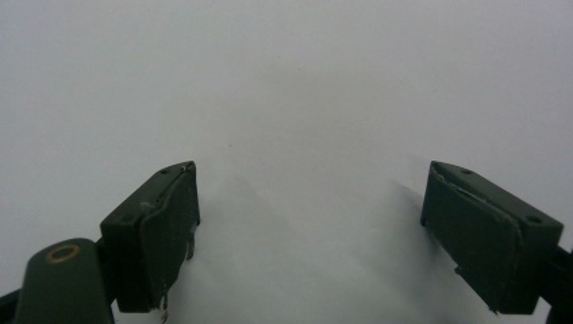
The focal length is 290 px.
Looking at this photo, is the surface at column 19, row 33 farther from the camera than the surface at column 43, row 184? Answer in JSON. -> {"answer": true}
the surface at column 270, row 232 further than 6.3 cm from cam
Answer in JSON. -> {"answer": true}
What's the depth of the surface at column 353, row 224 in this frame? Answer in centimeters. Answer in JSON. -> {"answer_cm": 12.8}
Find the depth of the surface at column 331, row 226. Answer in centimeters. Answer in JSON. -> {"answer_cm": 12.6}
